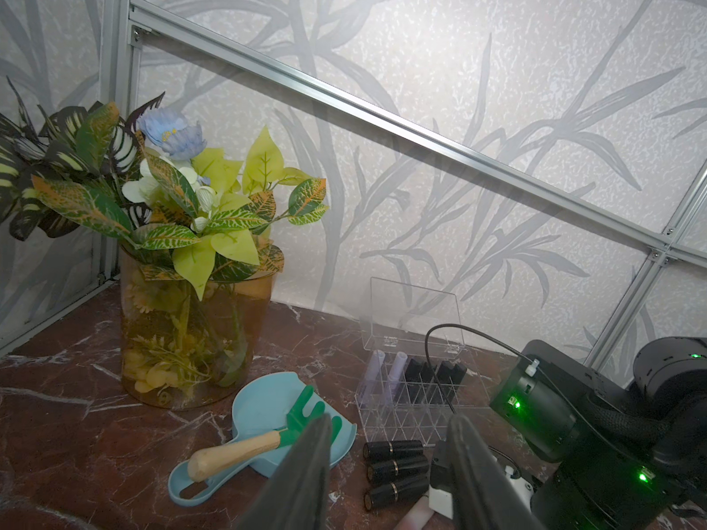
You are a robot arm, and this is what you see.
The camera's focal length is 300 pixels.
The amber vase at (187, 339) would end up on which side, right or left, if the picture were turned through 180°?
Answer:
right
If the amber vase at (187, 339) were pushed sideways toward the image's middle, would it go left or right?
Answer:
right
